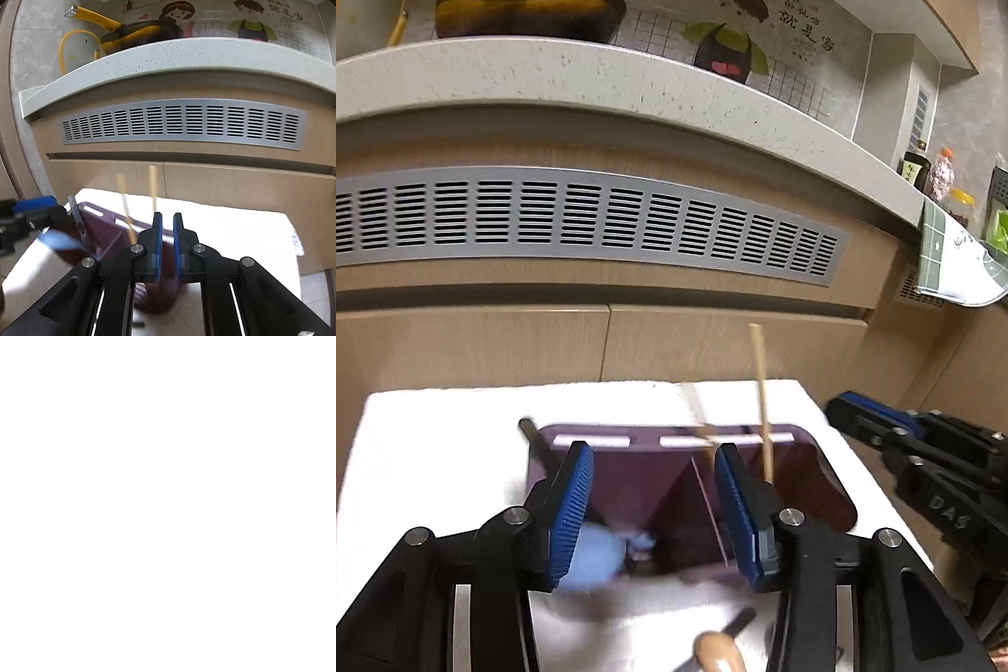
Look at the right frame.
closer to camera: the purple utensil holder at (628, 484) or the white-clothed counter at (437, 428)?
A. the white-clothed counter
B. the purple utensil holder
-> B
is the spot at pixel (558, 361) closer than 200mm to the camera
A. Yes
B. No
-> B
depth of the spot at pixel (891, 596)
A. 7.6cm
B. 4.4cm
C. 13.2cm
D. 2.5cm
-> B
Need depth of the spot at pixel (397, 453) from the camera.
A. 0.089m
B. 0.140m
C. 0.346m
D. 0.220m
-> D
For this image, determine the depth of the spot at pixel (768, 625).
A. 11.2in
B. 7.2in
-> B
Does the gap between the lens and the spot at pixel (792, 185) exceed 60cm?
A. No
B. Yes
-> A
